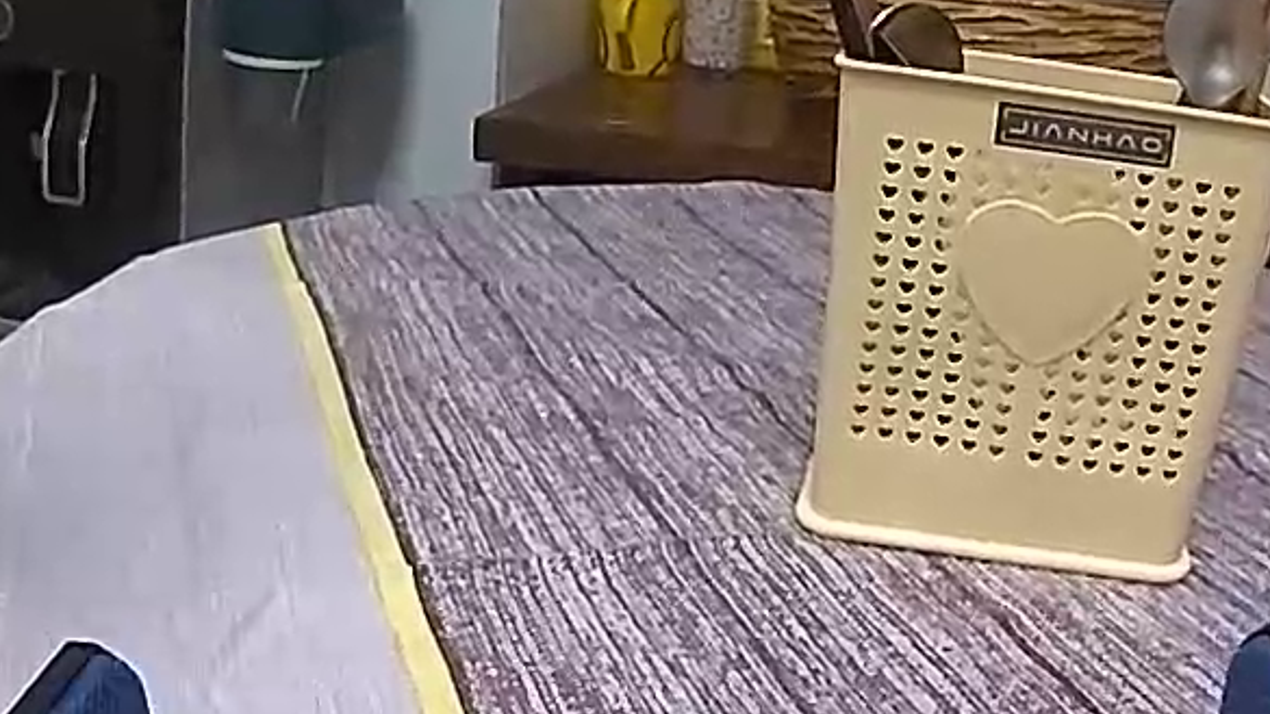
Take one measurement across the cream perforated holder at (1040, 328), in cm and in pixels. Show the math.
Actual span ≈ 12.8 cm
Edges: (833, 281), (1241, 342)
Apparent span = sqrt((1241 - 833)^2 + (342 - 281)^2) = 413 px
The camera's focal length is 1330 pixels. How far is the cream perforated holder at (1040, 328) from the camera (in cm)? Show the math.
Distance = focal length * actual span / apparent span = 1330 * 12.8 / 413 = 41.2 cm
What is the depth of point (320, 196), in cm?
118.0
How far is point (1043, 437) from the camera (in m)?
0.405
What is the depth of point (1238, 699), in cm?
10.5
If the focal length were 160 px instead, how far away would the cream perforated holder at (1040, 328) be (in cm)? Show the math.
Distance = focal length * actual span / apparent span = 160 * 12.8 / 413 = 5.0 cm
